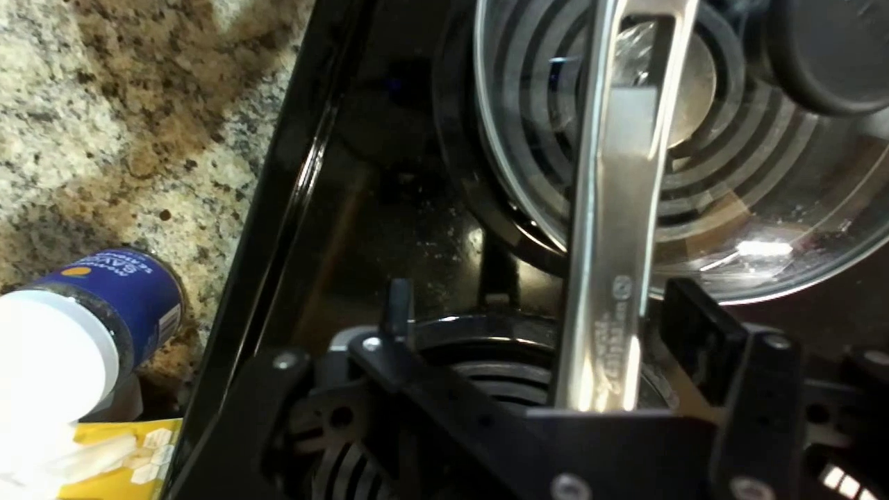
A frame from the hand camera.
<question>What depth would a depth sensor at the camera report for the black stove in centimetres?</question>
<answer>Seen from the camera, the black stove lies at a depth of 24 centimetres.</answer>
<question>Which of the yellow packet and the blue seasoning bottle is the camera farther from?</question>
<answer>Of the yellow packet and the blue seasoning bottle, the one sitting further away is the yellow packet.</answer>
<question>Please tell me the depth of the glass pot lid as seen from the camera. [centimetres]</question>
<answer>The distance between the lens and the glass pot lid is 23 centimetres.</answer>
